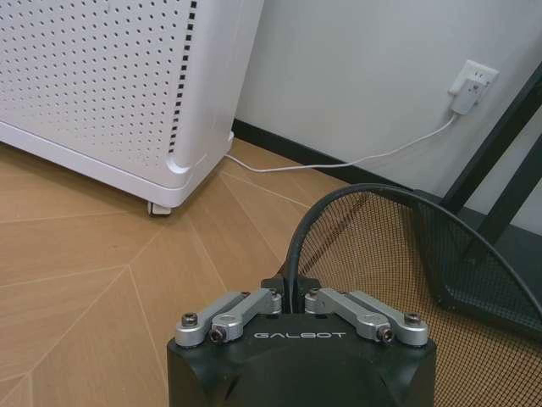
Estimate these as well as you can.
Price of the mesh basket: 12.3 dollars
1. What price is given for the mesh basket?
12.3 dollars
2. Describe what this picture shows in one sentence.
A black robot gripper holds the rim of a black mesh object above a wooden floor, near a white appliance on casters whose white cord runs to a plug on a grey wall.
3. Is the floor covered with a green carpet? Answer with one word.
No
4. nearer the camera? the surface at 95,77 or the surface at 383,45
the surface at 95,77
5. What is the true 3D distance from the surface at 95,77 to the wall socket at 478,71 (cm)? Roughly is fine.
88 cm
6. Find the depth of the surface at 81,338. Report lengths in cm. Roughly is fine.
45 cm
7. Could you estimate how far the wall socket at 478,71 is from the camera (cm)? Roughly is fine.
84 cm
